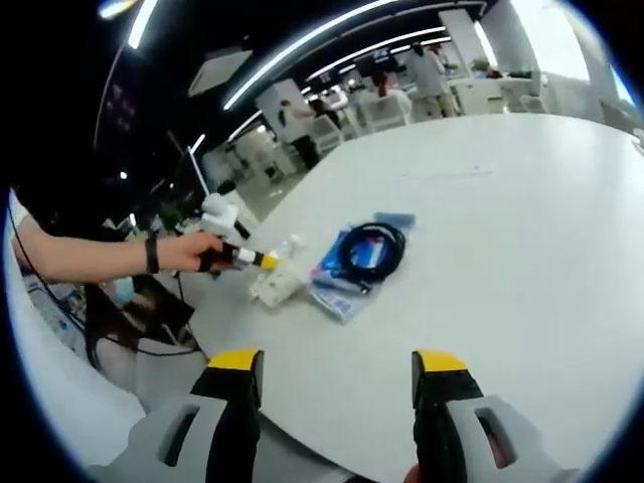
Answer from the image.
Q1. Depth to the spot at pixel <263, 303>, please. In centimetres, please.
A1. Approximately 41.7 cm

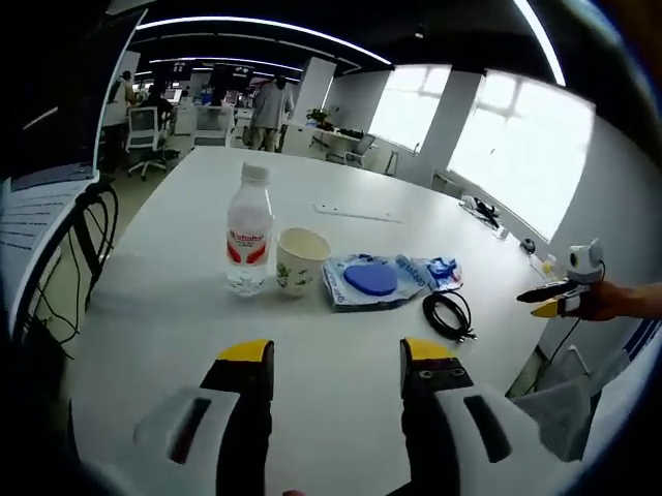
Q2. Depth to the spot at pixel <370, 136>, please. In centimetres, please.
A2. Approximately 307.4 cm

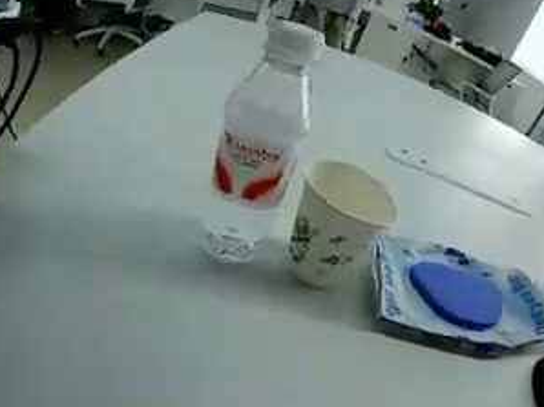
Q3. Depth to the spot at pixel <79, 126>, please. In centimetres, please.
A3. Approximately 39.3 cm

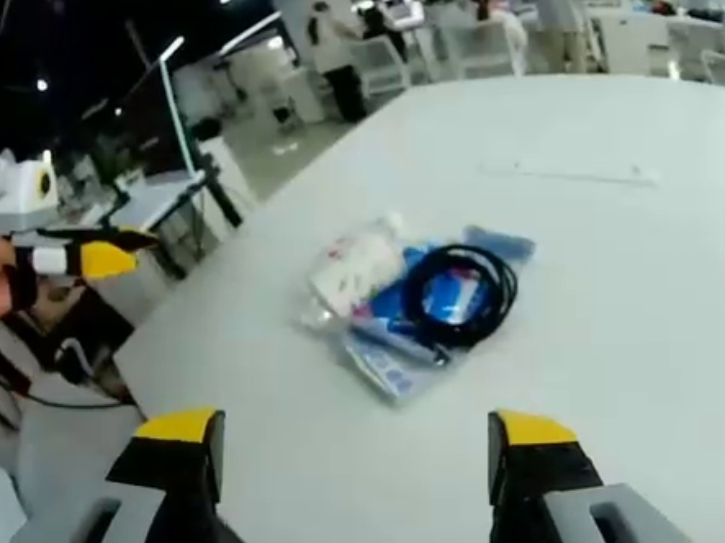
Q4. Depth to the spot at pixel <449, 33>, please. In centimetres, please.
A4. Approximately 203.2 cm

